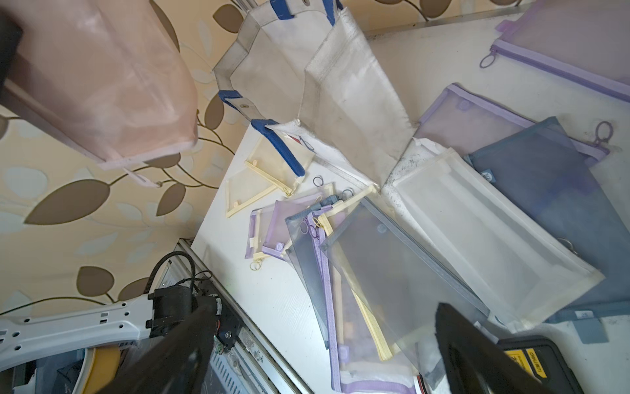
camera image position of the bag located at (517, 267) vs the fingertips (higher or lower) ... higher
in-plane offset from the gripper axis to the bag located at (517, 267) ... right 25.0 centimetres, down 11.7 centimetres
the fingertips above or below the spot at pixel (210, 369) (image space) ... above
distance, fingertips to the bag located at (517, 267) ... 31.6 centimetres
